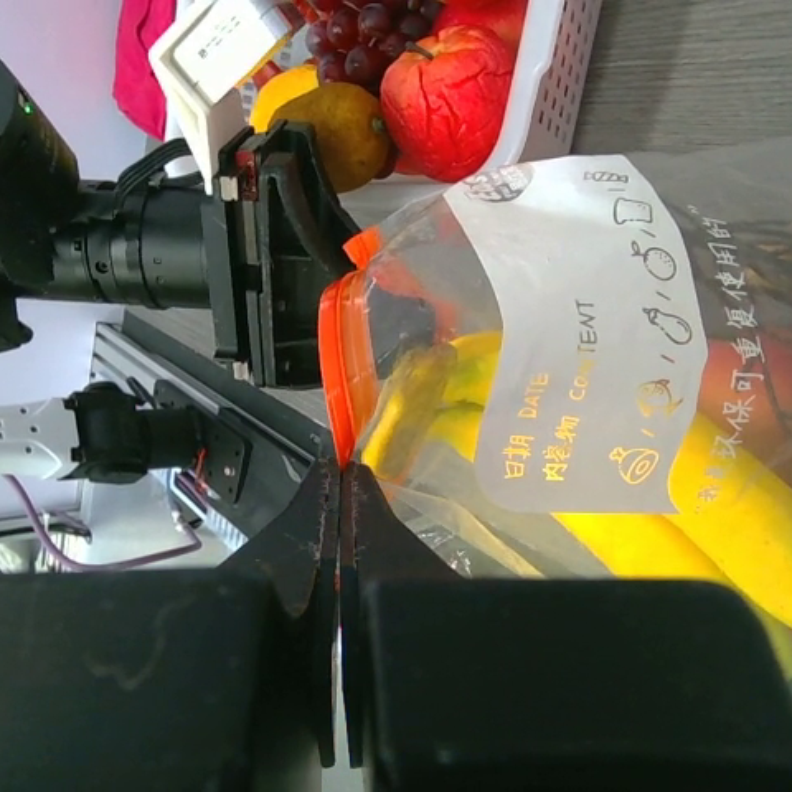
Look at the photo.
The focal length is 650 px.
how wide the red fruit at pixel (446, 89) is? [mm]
64 mm or so.
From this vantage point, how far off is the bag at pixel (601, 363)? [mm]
About 148 mm.
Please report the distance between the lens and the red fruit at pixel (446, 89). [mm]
About 281 mm from the camera.
